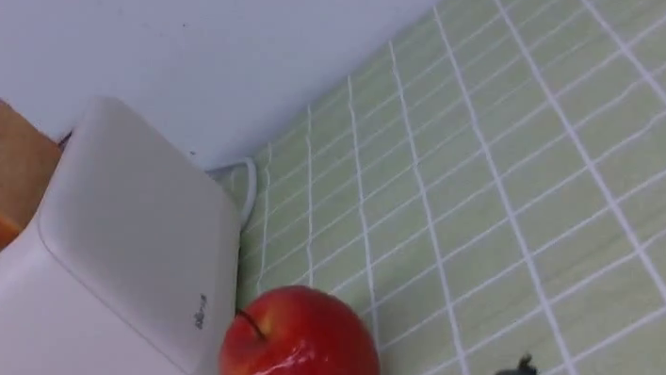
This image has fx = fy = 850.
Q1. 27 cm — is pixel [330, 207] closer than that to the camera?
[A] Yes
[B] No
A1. B

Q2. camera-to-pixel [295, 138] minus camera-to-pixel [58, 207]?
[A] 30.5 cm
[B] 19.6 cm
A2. A

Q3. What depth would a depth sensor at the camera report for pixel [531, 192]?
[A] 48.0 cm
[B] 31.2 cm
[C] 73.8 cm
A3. A

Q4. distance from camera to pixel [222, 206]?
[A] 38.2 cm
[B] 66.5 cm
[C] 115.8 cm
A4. B

